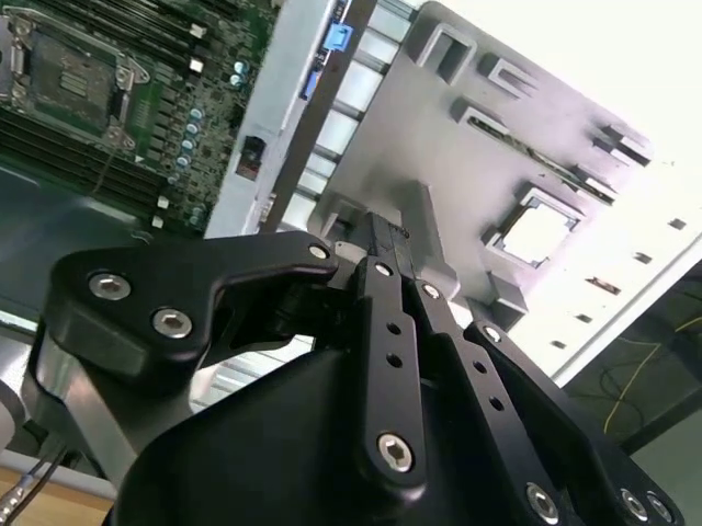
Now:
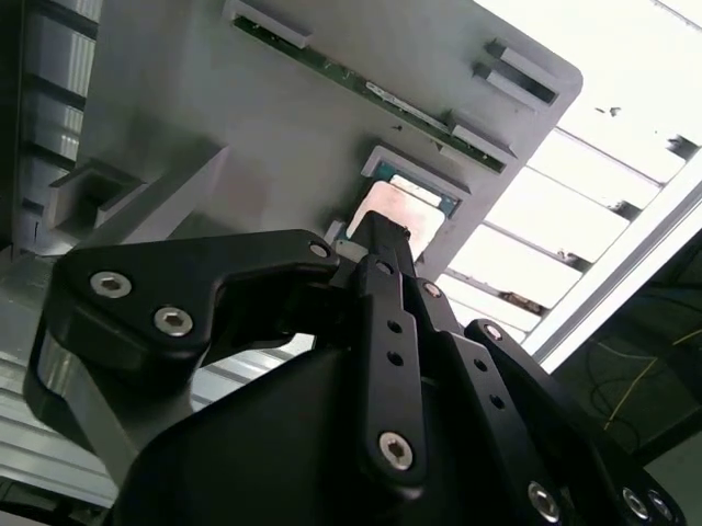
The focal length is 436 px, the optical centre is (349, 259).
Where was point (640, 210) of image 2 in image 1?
[685, 224]
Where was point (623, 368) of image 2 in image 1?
[630, 354]
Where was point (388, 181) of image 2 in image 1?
[536, 208]
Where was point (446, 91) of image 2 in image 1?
[576, 154]
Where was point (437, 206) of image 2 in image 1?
[564, 224]
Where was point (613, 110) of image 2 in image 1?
[673, 162]
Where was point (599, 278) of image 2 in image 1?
[657, 268]
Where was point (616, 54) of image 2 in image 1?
[678, 132]
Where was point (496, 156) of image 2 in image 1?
[609, 194]
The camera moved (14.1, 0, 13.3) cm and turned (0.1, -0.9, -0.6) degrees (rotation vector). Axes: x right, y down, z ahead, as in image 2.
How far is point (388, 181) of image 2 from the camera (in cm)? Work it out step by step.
In image 1: (536, 208)
Lens distortion: small
Without the rotation = (536, 208) rotated by (-0.1, 0.9, 0.6) degrees = (545, 210)
Disparity in x = 545 − 388 = 157 px
Pixels from centre = 545 − 349 = 196 px
Depth = (focal length × move right − pixels from centre × move ahead) ÷ disparity = (436 × 14.1 − 196 × 13.3) ÷ 157 = (6147.6 − 2606.8) ÷ 157 = 3540.8 ÷ 157 = 22.6 cm
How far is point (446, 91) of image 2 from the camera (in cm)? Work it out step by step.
In image 1: (576, 154)
Lens distortion: small
Without the rotation = (576, 154) rotated by (-0.1, 0.9, 0.6) degrees = (586, 156)
Disparity in x = 586 − 446 = 140 px
Pixels from centre = 586 − 349 = 237 px
Depth = (focal length × move right − pixels from centre × move ahead) ÷ disparity = (436 × 14.1 − 237 × 13.3) ÷ 140 = (6147.6 − 3152.1) ÷ 140 = 2995.5 ÷ 140 = 21.4 cm
